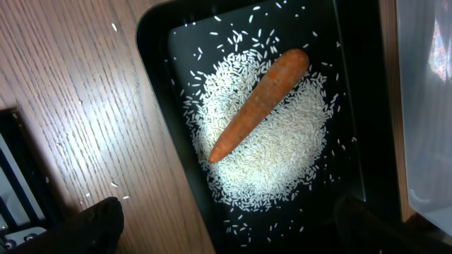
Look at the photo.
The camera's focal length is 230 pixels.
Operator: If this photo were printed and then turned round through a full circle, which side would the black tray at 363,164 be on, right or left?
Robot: right
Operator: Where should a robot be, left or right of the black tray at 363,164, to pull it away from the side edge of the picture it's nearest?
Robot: left
